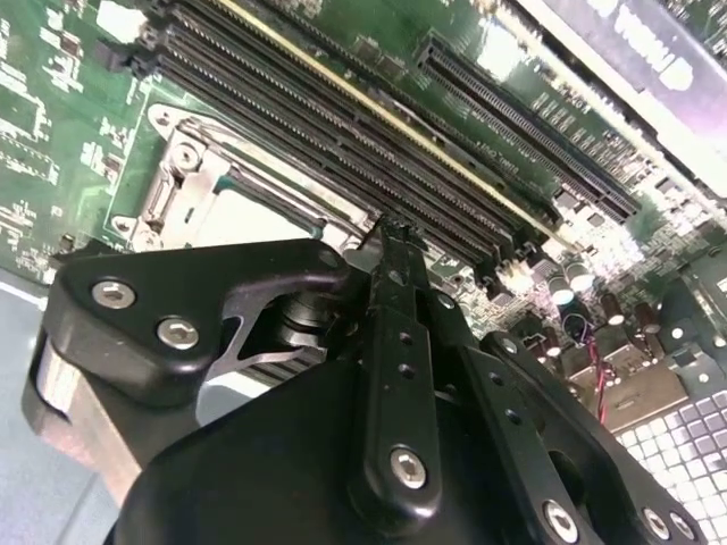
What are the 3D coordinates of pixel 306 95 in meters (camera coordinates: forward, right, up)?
(0.141, -0.017, 0.055)

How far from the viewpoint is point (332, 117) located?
0.480ft

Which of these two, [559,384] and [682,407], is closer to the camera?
[559,384]

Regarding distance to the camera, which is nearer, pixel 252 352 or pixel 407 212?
pixel 252 352

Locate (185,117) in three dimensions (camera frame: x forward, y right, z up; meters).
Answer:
(0.150, -0.059, 0.051)

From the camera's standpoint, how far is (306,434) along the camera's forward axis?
68 millimetres

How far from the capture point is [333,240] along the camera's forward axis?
171 mm

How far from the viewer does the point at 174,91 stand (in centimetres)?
14.6

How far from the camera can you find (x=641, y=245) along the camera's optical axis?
16.8cm

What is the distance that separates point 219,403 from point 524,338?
152mm

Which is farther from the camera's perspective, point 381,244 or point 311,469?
point 381,244

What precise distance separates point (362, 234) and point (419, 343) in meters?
0.086

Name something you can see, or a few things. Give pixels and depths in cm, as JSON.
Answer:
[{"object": "socket", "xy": [194, 187], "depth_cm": 16.1}]

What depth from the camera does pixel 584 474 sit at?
0.089 metres

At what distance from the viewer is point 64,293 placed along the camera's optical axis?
0.218ft

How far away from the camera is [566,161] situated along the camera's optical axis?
0.139 metres

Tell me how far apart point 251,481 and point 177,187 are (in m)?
0.131

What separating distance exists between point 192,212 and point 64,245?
7.1 centimetres
